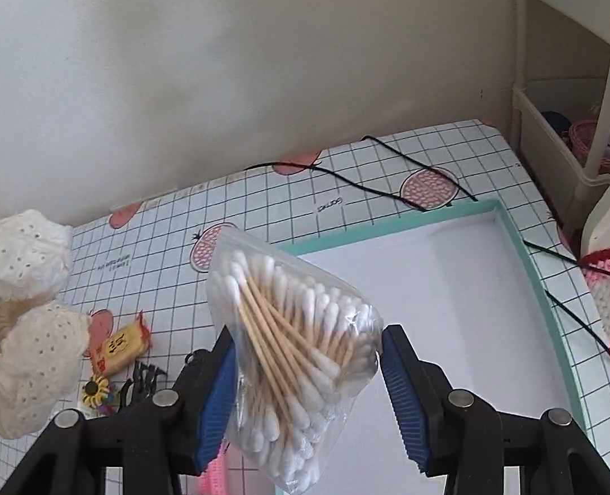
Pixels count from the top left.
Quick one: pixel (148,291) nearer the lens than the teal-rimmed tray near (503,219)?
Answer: no
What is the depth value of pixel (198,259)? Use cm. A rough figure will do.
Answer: 41cm
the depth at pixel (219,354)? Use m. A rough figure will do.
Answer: 0.10m
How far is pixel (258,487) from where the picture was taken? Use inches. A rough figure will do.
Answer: 9in
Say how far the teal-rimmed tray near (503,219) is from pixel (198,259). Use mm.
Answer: 339mm
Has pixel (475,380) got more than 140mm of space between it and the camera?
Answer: yes
